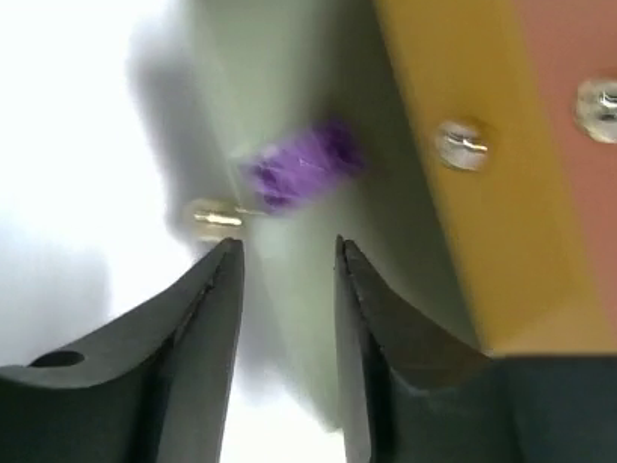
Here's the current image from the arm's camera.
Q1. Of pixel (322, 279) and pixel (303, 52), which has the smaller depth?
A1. pixel (303, 52)

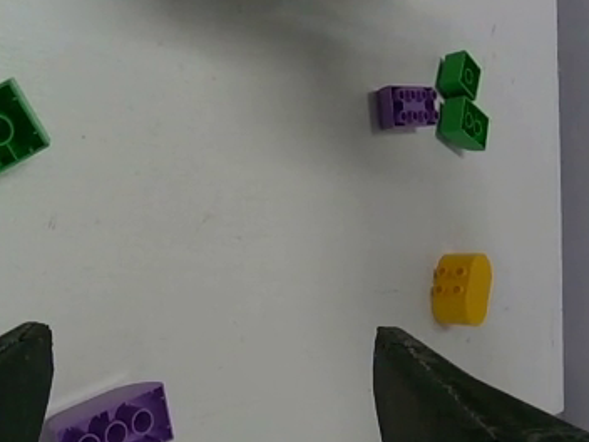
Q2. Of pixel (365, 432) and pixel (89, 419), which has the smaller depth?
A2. pixel (89, 419)

